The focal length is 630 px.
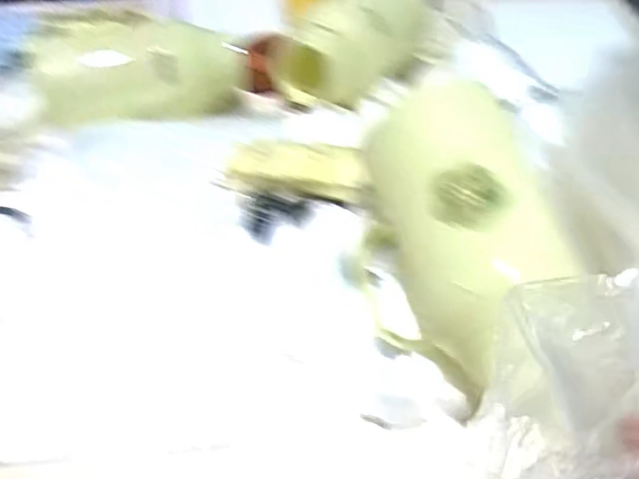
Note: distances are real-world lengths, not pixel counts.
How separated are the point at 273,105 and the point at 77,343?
0.424 metres

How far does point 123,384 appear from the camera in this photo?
56.3cm

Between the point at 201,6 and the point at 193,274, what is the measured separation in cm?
67.3

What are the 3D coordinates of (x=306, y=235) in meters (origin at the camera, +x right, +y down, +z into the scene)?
(-0.013, -0.004, 0.612)

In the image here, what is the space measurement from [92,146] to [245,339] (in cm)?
28.9

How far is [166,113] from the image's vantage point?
79.6 cm

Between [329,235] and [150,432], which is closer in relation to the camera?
[150,432]

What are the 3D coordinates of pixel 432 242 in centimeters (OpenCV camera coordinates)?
(8.9, 0.2, 49.6)

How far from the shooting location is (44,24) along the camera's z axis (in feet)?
3.367

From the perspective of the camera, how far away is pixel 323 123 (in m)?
0.738

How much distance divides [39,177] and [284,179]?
0.251m

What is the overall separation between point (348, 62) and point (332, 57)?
0.021 metres

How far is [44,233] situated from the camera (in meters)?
0.650

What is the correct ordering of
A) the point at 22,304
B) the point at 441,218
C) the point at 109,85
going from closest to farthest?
1. the point at 441,218
2. the point at 22,304
3. the point at 109,85

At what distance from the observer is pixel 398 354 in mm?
515

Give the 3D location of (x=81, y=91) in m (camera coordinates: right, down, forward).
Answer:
(-0.278, -0.173, 0.733)

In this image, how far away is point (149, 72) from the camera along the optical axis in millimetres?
768

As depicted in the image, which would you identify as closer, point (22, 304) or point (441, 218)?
point (441, 218)

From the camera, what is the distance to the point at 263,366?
0.556 meters

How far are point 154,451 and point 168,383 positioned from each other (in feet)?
0.191

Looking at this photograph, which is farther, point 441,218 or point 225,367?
point 225,367

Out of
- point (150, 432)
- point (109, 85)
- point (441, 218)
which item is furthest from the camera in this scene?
point (109, 85)

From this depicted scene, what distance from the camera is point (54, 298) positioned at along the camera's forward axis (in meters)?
0.604
